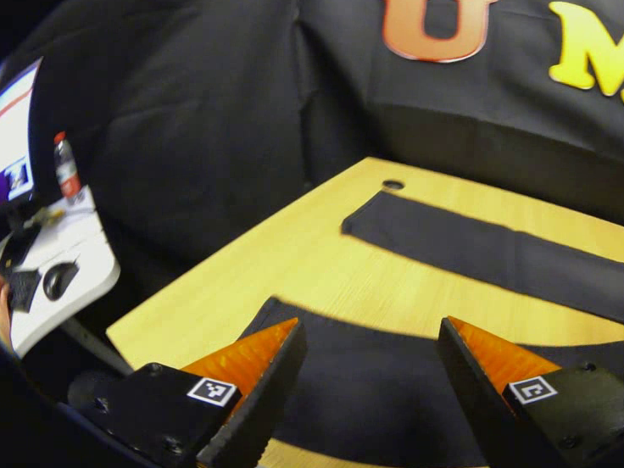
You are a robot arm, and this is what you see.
### How far does the counter seen at column 311, row 263 lie from the point of view of this shot? Report lengths in centimeters.
Around 37.3 cm.

### What's the z-distance of the jeans seen at column 515, row 263 from the camera? Report lengths in centimeters.
Around 32.5 cm.

### depth from camera for the point at column 335, row 90
Report lengths in centimeters.
Around 69.1 cm.

### How long would a straight line from the counter seen at column 311, row 263 to the jeans seen at column 515, row 263 be? Report lengths in centimeters.
Around 30.8 cm.

### How far from the point at column 250, row 155 is the point at column 335, row 90? Report lengths in centimeters.
Around 34.1 cm.

### delta depth the point at column 597, row 216 vs the point at column 359, row 319? Report lengths in centimeters.
Around 12.3 cm.

### From where this photo was taken, how far away is the point at column 250, row 155? Report lengths in centimeters.
Around 80.5 cm.

